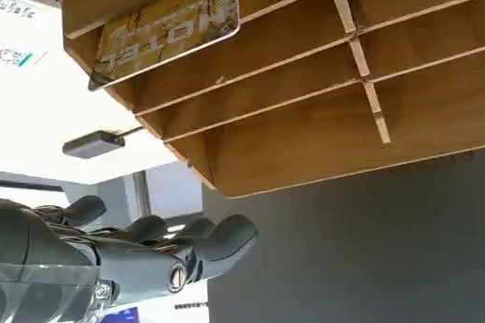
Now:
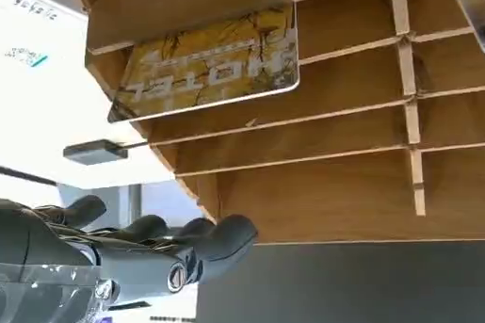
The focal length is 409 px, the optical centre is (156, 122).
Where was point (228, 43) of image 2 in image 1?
[182, 7]
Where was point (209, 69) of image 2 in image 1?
[168, 31]
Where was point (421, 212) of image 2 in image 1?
[386, 139]
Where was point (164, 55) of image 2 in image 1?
[130, 27]
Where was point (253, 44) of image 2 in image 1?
[202, 4]
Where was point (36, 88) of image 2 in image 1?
[26, 87]
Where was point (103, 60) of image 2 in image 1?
[79, 42]
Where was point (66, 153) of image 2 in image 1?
[65, 150]
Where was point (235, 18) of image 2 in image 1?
out of view
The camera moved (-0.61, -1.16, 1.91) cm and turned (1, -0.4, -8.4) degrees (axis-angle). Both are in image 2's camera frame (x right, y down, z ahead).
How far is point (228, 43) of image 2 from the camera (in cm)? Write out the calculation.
Match in image 1: (182, 7)
Lens distortion: small
Without the rotation = (182, 7) rotated by (-1, 0.4, 8.4) degrees = (201, 20)
Shift in x = 201 - 228 = -27 px
Pixels from centre = 201 - 156 = 45 px
Depth = (focal length × move right - pixels from centre × move ahead) / shift = (409 × (-0.61) - 45 × 1.91) / (-27) = (-249.49 - 85.95) / (-27) = -335.44 / (-27) = 12.4 cm
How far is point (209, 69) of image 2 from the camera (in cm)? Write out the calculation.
Match in image 1: (168, 31)
Lens distortion: small
Without the rotation = (168, 31) rotated by (-1, 0.4, 8.4) degrees = (183, 41)
Shift in y = 41 - 69 = -28 px
Pixels from centre = 41 - 122 = -81 px
Depth = (focal length × move down - pixels from centre × move ahead) / shift = (409 × (-1.16) - (-81) × 1.91) / (-28) = (-474.44 - (-154.71)) / (-28) = -319.73 / (-28) = 11.4 cm
